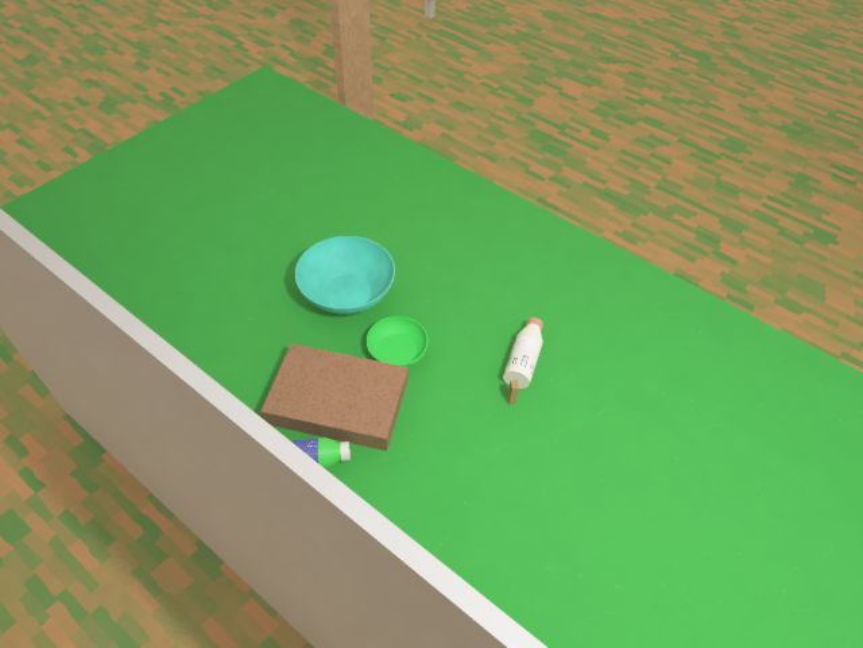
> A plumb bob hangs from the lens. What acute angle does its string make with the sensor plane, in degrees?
51
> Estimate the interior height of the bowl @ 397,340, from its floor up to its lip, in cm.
2.8
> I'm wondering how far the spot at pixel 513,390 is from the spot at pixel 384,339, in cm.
26.5
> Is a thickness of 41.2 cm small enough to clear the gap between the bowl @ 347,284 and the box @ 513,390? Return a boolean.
False
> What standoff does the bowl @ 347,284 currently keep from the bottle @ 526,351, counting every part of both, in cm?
25.3
